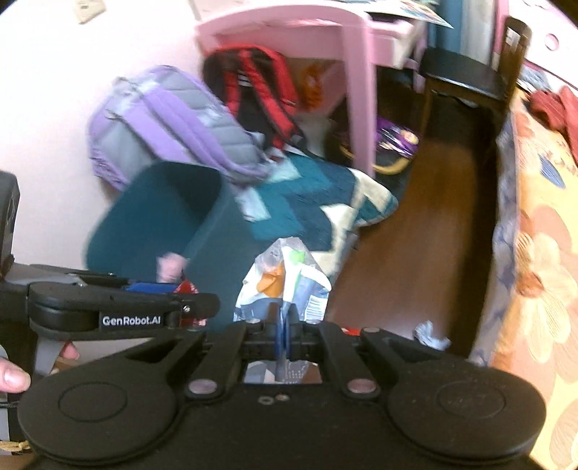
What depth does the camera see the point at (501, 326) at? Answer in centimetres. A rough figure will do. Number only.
42
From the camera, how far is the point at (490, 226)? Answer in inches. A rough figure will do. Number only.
34
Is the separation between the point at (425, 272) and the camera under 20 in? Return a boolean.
false
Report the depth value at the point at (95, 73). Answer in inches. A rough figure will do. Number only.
16
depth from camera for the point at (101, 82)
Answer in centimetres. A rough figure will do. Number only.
44
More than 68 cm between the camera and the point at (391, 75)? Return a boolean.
true
